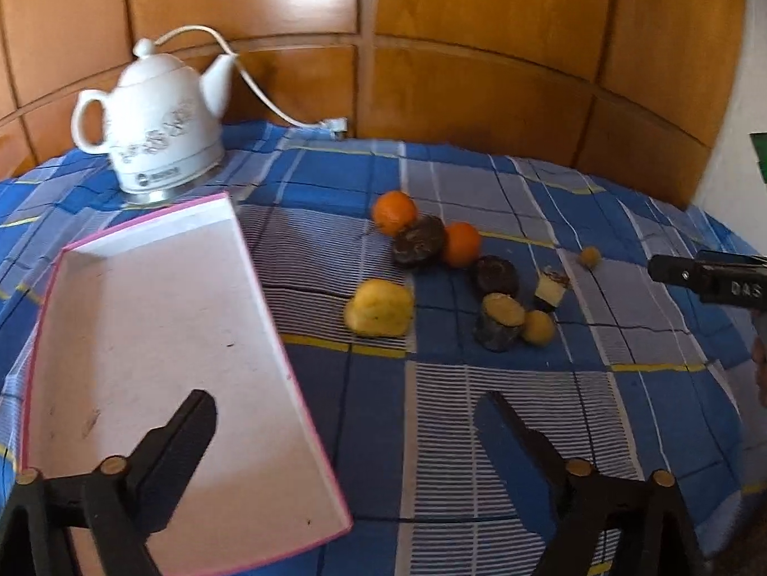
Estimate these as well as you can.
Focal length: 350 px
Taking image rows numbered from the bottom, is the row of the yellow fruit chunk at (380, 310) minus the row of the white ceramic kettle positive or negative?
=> Negative
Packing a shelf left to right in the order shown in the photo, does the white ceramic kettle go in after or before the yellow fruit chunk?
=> Before
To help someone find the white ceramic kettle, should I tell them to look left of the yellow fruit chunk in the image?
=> Yes
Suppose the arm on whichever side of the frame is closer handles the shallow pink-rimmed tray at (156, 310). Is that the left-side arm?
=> Yes
